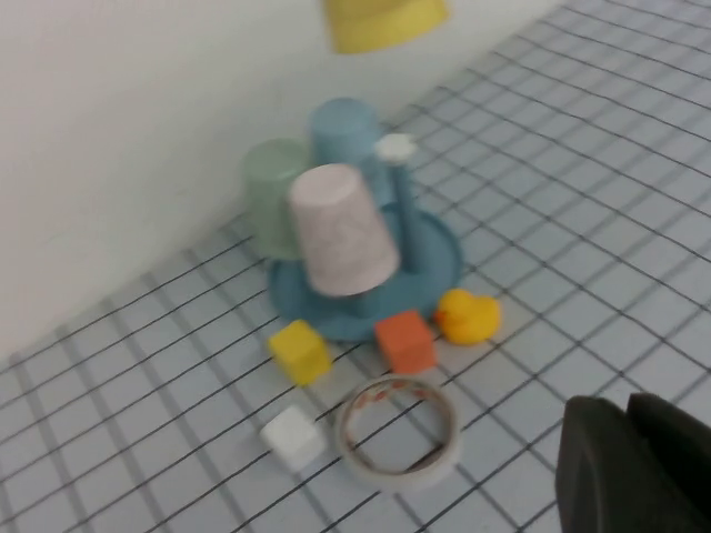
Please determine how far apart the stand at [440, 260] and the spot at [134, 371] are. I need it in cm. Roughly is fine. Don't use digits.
twenty-nine centimetres

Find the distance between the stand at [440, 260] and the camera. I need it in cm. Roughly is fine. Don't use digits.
sixty-three centimetres

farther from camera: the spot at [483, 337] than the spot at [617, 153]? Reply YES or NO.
NO

